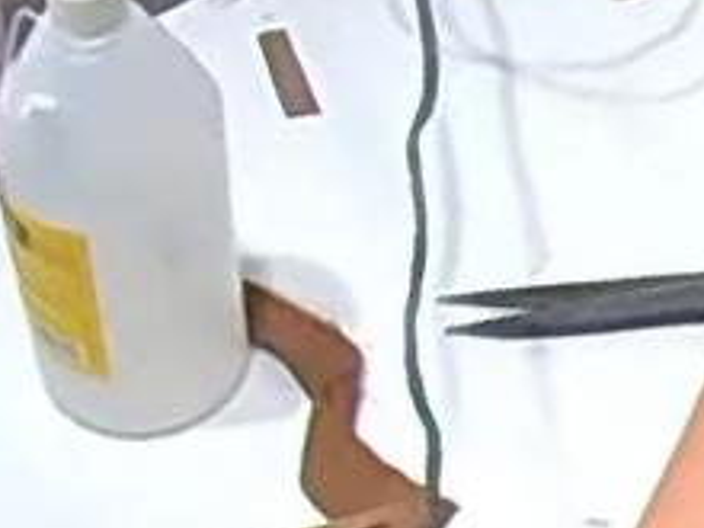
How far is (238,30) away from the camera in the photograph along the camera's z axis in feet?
3.219

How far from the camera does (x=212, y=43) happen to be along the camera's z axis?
96.7 centimetres

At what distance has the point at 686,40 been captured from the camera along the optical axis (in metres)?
0.941

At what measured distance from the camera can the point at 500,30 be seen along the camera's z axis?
94.5 centimetres

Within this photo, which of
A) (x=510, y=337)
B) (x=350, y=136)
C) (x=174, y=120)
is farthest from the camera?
(x=350, y=136)

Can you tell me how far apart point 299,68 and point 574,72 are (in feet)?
0.425

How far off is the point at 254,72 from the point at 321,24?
50 millimetres

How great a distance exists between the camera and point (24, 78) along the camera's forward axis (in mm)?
676

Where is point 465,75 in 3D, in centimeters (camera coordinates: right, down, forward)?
(5.1, -8.4, 91.2)

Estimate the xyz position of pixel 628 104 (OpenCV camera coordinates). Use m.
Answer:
(0.123, -0.071, 0.911)

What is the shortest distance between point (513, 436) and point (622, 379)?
1.95 inches

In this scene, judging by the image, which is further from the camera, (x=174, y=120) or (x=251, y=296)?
(x=251, y=296)

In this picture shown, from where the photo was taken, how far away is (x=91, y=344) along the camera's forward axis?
2.352ft

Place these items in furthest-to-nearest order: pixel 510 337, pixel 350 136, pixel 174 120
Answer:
pixel 350 136 → pixel 510 337 → pixel 174 120

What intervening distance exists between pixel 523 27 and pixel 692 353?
23.6 centimetres

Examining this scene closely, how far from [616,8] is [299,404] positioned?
294 millimetres

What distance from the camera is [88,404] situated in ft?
2.434

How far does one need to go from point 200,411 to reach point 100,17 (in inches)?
6.73

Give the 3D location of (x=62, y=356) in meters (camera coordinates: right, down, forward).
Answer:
(-0.104, 0.033, 0.723)

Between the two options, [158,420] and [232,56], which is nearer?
[158,420]

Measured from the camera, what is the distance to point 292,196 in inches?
34.10

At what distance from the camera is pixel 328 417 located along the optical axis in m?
0.726

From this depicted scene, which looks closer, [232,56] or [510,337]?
[510,337]
